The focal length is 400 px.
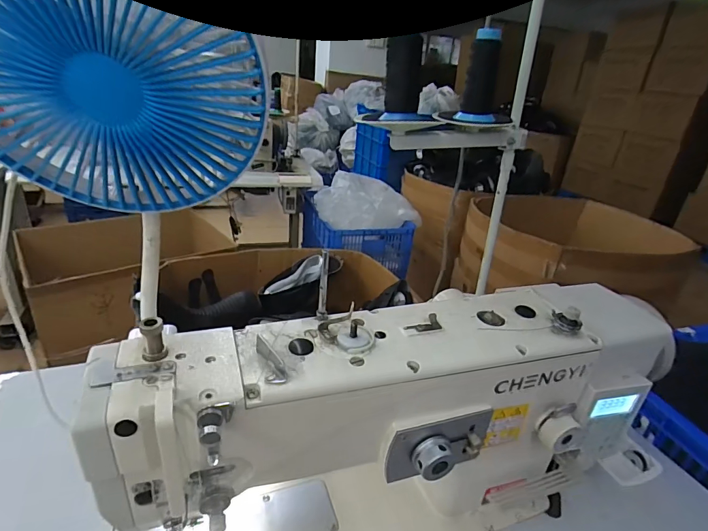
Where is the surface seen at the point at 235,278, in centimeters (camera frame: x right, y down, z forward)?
(-37.8, 4.0, 128.9)

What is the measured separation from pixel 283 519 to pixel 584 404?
0.342 metres

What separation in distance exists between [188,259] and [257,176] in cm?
73.4

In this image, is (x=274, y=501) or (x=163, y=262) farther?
(x=163, y=262)

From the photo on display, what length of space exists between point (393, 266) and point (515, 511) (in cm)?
140.7

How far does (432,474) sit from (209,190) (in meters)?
0.297

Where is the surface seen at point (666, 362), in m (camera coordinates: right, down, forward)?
(0.357, 0.111, 0.460)

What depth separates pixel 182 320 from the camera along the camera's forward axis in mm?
994

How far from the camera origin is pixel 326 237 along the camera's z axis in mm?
1771

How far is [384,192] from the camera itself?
1939mm

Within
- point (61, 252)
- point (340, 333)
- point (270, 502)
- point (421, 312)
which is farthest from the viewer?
point (61, 252)

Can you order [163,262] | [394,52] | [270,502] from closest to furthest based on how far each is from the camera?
1. [270,502]
2. [394,52]
3. [163,262]

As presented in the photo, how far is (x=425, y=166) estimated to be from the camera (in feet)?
7.206

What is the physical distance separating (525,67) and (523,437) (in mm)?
521

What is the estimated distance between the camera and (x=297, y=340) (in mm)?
346

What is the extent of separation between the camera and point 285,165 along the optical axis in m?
1.882

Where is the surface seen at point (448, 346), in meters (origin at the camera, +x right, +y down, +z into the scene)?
(0.084, 0.072, 0.358)

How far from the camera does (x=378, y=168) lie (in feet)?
8.555

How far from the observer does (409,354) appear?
34.3cm

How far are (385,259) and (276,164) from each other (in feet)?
2.209

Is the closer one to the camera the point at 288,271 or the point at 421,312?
the point at 421,312

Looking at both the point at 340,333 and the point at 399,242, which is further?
the point at 399,242

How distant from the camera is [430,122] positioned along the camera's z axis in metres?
0.554
